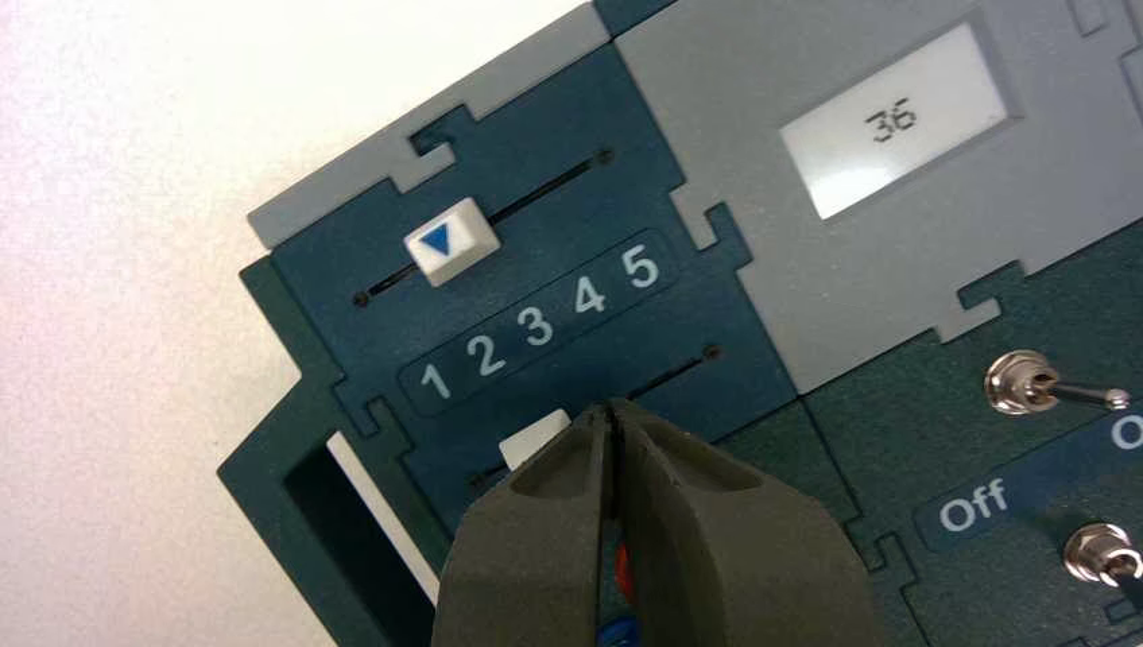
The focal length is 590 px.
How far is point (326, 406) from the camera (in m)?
0.15
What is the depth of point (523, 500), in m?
0.09
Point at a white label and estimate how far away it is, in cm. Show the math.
Pixel: (926, 104)
Edges: (801, 173), (988, 69)
Size in the image = sqrt((988 - 801)**2 + (173 - 69)**2) = 214 px
Real size ~ 4.9 cm
Distance from the camera = focal length * real size / size in the image = 590 * 4.9 / 214 = 13.5 cm
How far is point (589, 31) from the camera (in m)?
0.14
